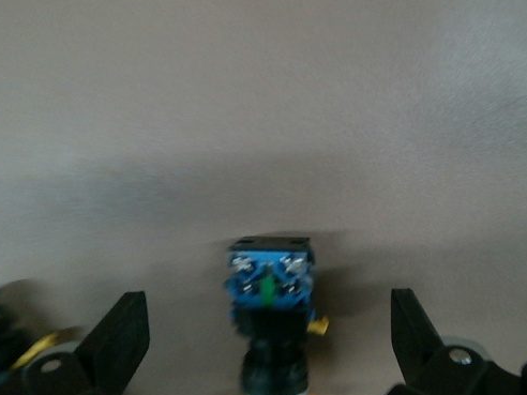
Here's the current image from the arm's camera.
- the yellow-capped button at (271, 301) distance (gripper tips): 1cm
